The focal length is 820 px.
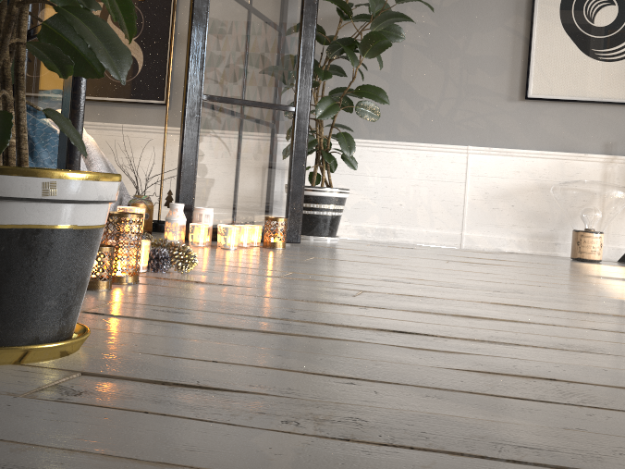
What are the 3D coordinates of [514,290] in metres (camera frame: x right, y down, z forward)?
(0.67, 0.19, 2.71)

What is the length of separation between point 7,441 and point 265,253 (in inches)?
101

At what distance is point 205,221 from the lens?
11.8 feet

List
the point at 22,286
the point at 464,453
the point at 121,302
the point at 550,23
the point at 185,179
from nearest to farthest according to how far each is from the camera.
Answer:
1. the point at 464,453
2. the point at 22,286
3. the point at 121,302
4. the point at 185,179
5. the point at 550,23

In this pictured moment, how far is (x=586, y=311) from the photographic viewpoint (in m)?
2.29

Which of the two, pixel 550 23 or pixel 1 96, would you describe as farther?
pixel 550 23

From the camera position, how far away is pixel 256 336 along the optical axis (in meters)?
1.63

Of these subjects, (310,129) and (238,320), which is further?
(310,129)

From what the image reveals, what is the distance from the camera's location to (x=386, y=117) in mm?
4844

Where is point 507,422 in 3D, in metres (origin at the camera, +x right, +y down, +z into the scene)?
(0.27, 0.26, 1.12)

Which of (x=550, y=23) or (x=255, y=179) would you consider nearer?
(x=255, y=179)

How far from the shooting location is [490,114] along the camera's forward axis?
4.69m

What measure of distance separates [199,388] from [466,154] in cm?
376

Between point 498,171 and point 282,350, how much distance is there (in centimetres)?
345

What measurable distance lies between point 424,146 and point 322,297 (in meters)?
2.72

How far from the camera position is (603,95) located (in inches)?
178

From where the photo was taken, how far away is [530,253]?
4.65 m

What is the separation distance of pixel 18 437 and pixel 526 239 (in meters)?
4.05

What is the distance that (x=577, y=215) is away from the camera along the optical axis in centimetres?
426

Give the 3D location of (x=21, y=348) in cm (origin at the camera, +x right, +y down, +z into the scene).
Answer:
(-43, 17, 126)

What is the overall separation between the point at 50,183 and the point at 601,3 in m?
4.04

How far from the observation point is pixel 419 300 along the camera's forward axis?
2.31m

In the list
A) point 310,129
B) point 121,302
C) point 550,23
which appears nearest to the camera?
point 121,302
